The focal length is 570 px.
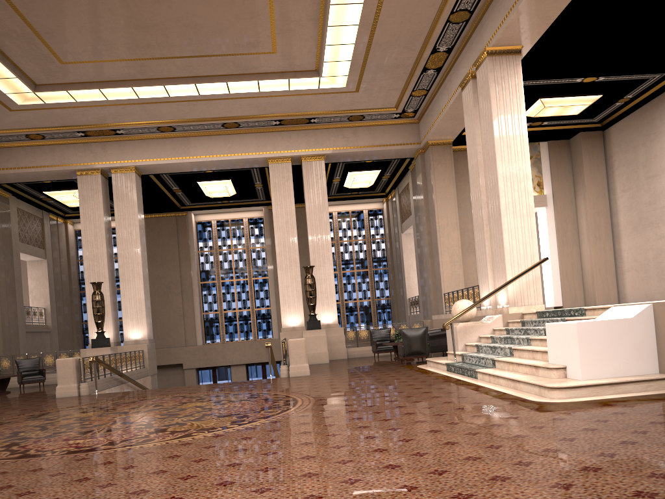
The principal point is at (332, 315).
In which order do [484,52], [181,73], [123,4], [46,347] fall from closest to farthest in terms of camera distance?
[123,4], [484,52], [181,73], [46,347]

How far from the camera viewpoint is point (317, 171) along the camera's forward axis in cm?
1779

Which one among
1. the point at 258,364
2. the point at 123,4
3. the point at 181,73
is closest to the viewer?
the point at 123,4

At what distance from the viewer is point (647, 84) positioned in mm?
14618

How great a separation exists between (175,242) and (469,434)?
21141 mm

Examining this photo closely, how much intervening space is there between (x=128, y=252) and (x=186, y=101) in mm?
4875

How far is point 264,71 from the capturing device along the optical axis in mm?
14187

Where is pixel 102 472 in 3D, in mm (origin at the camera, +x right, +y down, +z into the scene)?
(-1816, 1241, 4513)

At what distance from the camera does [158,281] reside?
78.6 feet

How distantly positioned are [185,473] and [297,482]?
3.33 ft

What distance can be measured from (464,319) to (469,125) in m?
4.59

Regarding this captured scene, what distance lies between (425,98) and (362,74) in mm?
2548

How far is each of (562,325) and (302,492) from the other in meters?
4.60

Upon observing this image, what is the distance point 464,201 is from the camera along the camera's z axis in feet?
59.3

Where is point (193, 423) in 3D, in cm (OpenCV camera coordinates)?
(-165, 128, 680)

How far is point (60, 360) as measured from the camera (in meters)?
12.0

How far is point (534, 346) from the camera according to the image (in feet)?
28.2

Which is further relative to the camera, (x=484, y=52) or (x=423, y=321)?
(x=423, y=321)

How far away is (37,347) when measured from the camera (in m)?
20.6

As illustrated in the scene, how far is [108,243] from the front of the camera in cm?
1758

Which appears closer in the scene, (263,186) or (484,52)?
(484,52)

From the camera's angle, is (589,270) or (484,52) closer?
(484,52)

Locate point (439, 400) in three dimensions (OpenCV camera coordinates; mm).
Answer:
(1293, 1033, 6926)
